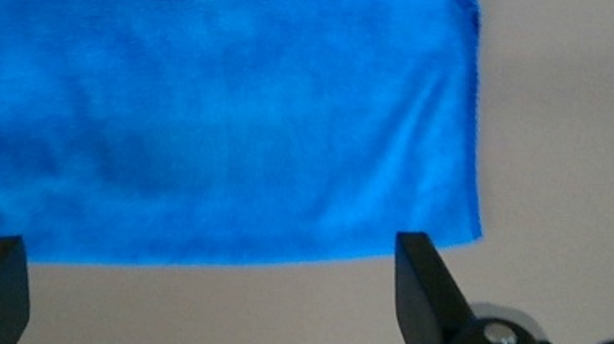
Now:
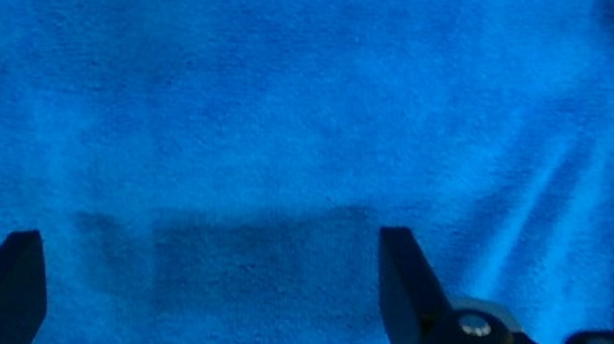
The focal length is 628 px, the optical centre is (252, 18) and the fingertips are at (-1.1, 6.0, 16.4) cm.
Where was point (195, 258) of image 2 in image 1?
[249, 142]
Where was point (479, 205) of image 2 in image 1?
[393, 109]
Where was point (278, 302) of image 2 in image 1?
[293, 163]
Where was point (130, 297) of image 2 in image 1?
[216, 163]
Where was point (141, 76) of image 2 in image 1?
[219, 50]
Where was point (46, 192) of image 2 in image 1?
[172, 111]
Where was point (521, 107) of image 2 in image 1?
[412, 57]
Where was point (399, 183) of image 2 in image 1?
[351, 98]
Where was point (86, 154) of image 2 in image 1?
[194, 90]
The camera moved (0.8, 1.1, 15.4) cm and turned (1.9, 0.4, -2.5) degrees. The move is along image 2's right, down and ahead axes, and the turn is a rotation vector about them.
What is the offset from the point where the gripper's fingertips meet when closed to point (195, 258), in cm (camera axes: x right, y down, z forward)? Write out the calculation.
Same point in image 1: (249, 142)
Lens distortion: small
With the camera's turn undone = (249, 142) rotated by (-1.9, -0.4, 2.5) degrees = (239, 163)
Shift in y = 163 - 258 = -95 px
Pixels from centre = 163 - 18 = 145 px
Depth = (focal length × move down - pixels from centre × move ahead) / shift = (628 × 1.1 - 145 × 15.4) / (-95) = (690.8 - 2233) / (-95) = -1542.2 / (-95) = 16.2 cm
Right of the camera = (x - centre x) × depth / focal length = (195 - 252) × 16.2 / 628 = -1.5 cm
Down from the camera = (y - centre y) × depth / focal length = (258 - 18) × 16.2 / 628 = 6.2 cm
Offset = (right, down, depth) - fingertips = (-1.5, 6.2, 16.2) - (-1.1, 6.0, 16.4) = (-0.4, 0.2, -0.2) cm
Is that point where the fingertips would close? yes
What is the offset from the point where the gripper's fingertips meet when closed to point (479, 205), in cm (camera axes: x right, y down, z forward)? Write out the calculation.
Same point in image 1: (393, 109)
Lens distortion: small
With the camera's turn undone = (393, 109) rotated by (-1.9, -0.4, 2.5) degrees = (385, 136)
Shift in x = 385 - 479 = -94 px
Pixels from centre = 385 - 252 = 133 px
Depth = (focal length × move right - pixels from centre × move ahead) / shift = (628 × 0.8 - 133 × 15.4) / (-94) = (502.4 - 2048.2) / (-94) = -1545.8 / (-94) = 16.4 cm
Right of the camera = (x - centre x) × depth / focal length = (479 - 252) × 16.4 / 628 = 5.9 cm
Down from the camera = (y - centre y) × depth / focal length = (205 - 18) × 16.4 / 628 = 4.9 cm
Offset = (right, down, depth) - fingertips = (5.9, 4.9, 16.4) - (-1.1, 6.0, 16.4) = (7.0, -1.1, 0.0) cm
Is that point where the fingertips would close? no
